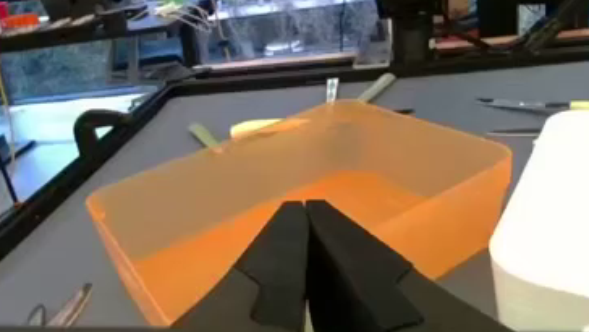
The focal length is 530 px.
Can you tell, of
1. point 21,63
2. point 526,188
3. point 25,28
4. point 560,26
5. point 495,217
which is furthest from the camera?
point 21,63

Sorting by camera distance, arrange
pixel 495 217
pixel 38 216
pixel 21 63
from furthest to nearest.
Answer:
pixel 21 63
pixel 38 216
pixel 495 217

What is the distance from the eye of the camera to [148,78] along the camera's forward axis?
3027 millimetres

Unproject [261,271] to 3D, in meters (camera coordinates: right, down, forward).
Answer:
(-0.005, 0.015, 0.074)

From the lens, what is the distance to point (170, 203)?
41.6cm

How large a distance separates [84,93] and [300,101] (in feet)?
10.952

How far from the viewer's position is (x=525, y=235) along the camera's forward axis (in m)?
0.259

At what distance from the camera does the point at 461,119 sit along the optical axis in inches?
23.13

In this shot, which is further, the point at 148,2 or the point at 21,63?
the point at 21,63

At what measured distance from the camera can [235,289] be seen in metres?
0.068

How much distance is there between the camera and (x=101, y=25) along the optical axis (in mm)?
2111

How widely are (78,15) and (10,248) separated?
2244 millimetres

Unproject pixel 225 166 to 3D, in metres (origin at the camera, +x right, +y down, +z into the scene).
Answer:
(-0.058, 0.000, 0.436)

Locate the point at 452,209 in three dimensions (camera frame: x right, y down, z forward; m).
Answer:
(0.096, 0.026, 0.332)

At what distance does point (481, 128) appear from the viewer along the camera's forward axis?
556 mm

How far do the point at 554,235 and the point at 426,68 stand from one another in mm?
492

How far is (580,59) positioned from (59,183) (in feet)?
2.133

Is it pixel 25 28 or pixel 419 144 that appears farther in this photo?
pixel 25 28

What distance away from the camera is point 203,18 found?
2212 mm

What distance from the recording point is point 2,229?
0.463m

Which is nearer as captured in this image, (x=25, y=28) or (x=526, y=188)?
(x=526, y=188)

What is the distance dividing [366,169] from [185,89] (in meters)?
0.408

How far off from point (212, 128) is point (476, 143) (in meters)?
0.364
